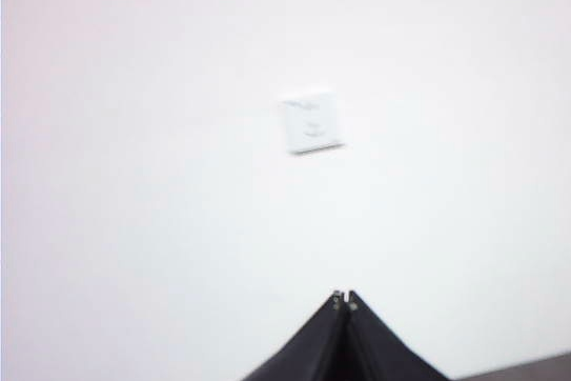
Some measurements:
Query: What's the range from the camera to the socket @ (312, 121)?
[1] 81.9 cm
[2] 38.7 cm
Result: 1
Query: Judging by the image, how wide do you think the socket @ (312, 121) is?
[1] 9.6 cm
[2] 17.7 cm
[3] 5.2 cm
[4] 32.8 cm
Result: 1
